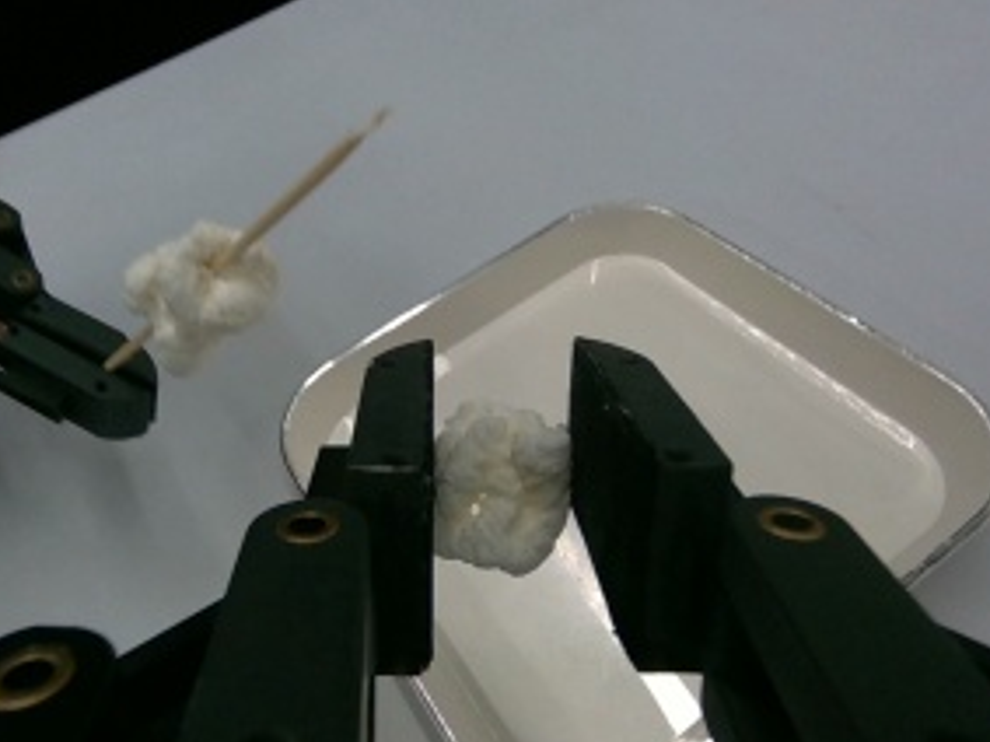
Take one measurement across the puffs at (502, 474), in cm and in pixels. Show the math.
True span: about 1.9 cm
Edge pixels: (498, 568), (506, 411)
Span in pixels = sqrt((506 - 498)^2 + (568 - 411)^2) = 157 px
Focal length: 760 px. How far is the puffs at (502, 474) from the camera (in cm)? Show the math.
Depth = focal length * true span / span in pixels = 760 * 1.9 / 157 = 9.2 cm
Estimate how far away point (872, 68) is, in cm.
30.7
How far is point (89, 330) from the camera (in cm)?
20.5
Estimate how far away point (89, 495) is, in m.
0.26
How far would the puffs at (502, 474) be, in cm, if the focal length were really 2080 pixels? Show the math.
Depth = focal length * true span / span in pixels = 2080 * 1.9 / 157 = 25.2 cm
